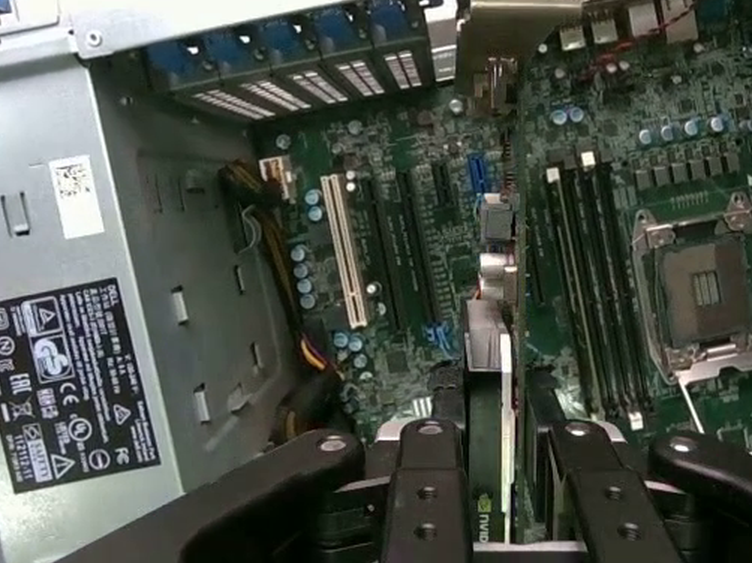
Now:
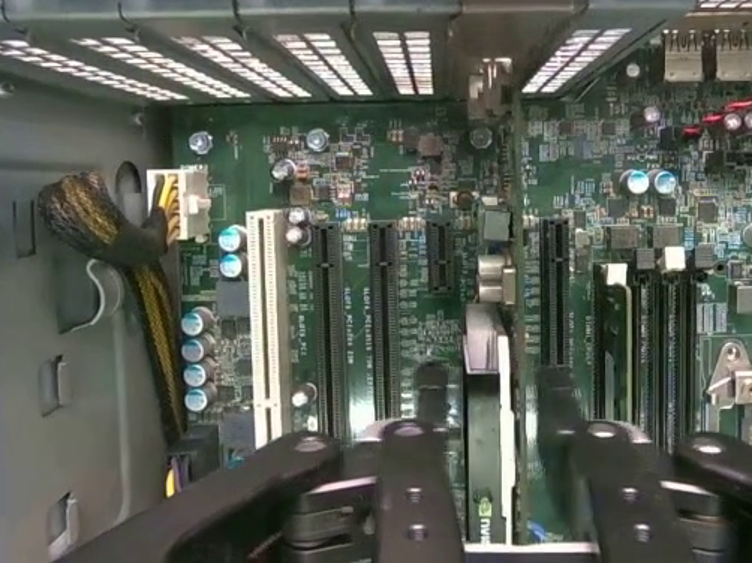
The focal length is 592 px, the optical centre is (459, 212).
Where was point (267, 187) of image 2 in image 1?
[328, 163]
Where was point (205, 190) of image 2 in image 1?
[291, 170]
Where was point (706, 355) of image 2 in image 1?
[626, 222]
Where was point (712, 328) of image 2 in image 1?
[627, 204]
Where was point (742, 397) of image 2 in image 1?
[653, 244]
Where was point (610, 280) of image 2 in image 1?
[550, 179]
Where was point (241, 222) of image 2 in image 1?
[317, 186]
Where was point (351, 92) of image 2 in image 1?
[372, 93]
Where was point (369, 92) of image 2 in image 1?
[383, 91]
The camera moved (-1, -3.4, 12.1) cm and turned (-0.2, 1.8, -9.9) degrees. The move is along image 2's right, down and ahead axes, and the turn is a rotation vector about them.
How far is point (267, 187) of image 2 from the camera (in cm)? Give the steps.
In image 1: (328, 163)
Lens distortion: small
Corrected for the turn = (328, 163) rotated by (0.2, -1.8, 9.9) degrees = (319, 137)
Shift in x = 319 − 267 = 52 px
Pixels from centre = 319 − 459 = -140 px
Depth = (focal length × move right − pixels from centre × move ahead) / shift = (592 × (-1) − (-140) × 12.1) / 52 = (-592 − (-1694)) / 52 = 1102 / 52 = 21.2 cm
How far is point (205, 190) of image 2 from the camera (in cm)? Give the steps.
In image 1: (291, 170)
Lens distortion: small
Corrected for the turn = (291, 170) rotated by (0.2, -1.8, 9.9) degrees = (281, 137)
Shift in x = 281 − 205 = 76 px
Pixels from centre = 281 − 459 = -178 px
Depth = (focal length × move right − pixels from centre × move ahead) / shift = (592 × (-1) − (-178) × 12.1) / 76 = (-592 − (-2153.8)) / 76 = 1561.8 / 76 = 20.6 cm
